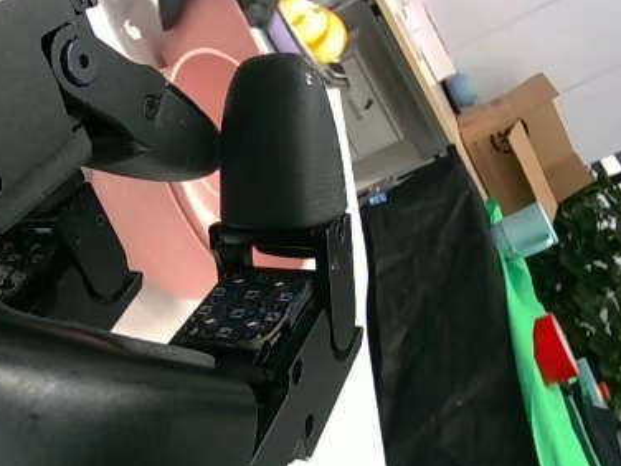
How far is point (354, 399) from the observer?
1.818ft

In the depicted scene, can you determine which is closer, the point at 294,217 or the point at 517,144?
the point at 294,217

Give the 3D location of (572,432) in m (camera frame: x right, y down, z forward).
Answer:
(0.345, 0.264, 0.877)

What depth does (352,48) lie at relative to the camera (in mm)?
1845

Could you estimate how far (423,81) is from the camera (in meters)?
1.826

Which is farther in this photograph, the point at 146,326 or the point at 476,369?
the point at 476,369

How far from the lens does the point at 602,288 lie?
11.040 feet

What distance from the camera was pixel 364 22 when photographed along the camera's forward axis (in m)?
1.810

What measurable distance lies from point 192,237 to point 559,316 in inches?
133.51

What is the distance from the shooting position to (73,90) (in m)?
0.090

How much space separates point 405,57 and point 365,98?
18.6 cm

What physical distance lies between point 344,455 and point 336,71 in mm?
446

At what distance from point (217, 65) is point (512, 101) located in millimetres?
1846

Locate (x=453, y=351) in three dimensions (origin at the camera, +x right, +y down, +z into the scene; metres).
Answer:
(0.199, 0.166, 0.924)

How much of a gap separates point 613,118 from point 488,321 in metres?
1.612

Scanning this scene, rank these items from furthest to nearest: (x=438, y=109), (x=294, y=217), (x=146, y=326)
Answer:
(x=438, y=109), (x=146, y=326), (x=294, y=217)

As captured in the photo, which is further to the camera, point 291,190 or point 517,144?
point 517,144

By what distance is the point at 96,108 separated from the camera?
9.4cm

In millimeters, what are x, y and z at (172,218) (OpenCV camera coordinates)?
(-60, -6, 282)

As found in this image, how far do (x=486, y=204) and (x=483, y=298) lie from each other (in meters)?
0.264

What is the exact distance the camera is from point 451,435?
2.783 ft

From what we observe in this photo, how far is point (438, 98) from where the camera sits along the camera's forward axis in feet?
6.340

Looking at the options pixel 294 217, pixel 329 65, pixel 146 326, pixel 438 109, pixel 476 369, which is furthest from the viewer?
pixel 438 109
